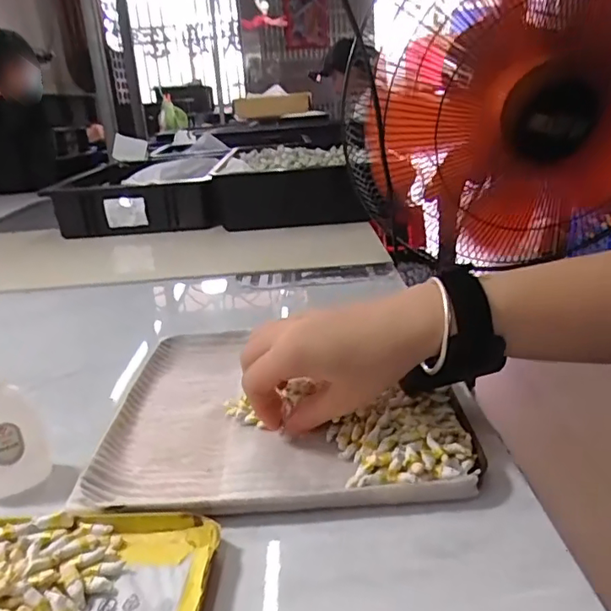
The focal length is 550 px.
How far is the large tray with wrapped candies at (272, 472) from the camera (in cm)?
40.4
